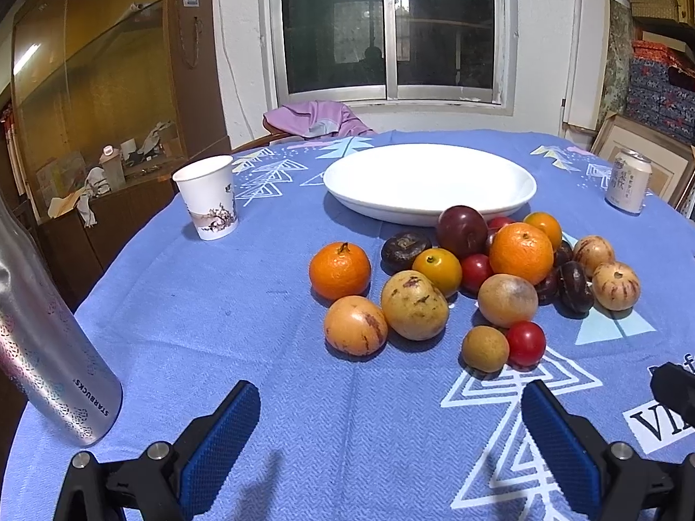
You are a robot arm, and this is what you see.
Someone faces the lens and wants the paper cup. Starting from the small mandarin at [339, 270], which way should they reach, their right or left?
=> Right
In the camera view, does sliding the dark plum toward the paper cup mean moving it left or right?
=> Left
Could the robot's hand more easily wrap fully around the red tomato at [525, 343] than around the paper cup?
=> Yes
Compared with the paper cup, does the red tomato at [525, 343] have more room between it and the photo's bottom edge?
=> No
From the camera's view, is it untrue that the dark plum is not to the right of the small mandarin at [339, 270]?
=> Yes
